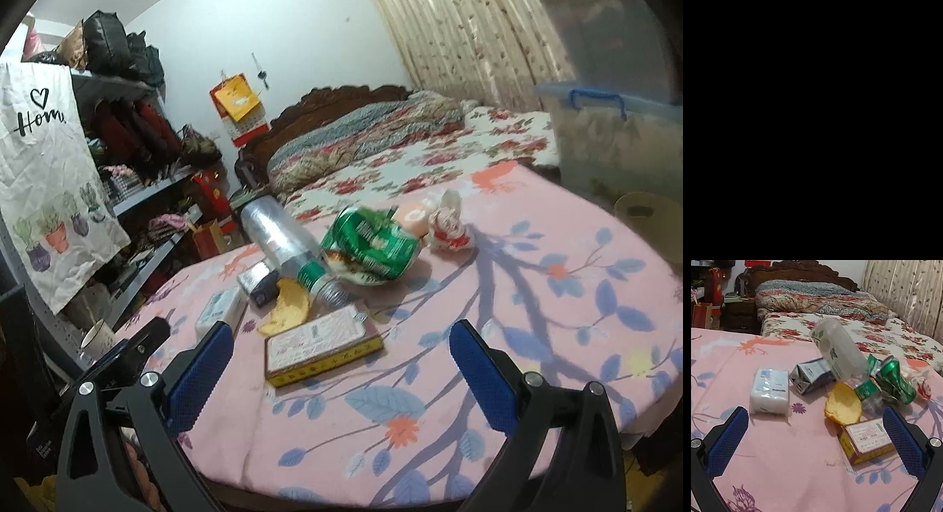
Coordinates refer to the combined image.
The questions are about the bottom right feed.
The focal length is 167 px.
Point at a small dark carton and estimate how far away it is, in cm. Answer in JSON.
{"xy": [811, 375], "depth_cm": 30.2}
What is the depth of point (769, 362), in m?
0.417
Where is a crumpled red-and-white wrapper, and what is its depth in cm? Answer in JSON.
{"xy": [922, 383], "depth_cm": 34.2}
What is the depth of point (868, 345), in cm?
94.6
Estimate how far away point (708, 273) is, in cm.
142.6
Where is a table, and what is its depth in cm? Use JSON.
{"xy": [794, 466], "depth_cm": 18.5}
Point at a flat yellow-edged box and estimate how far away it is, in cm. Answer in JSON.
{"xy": [866, 440], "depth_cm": 20.8}
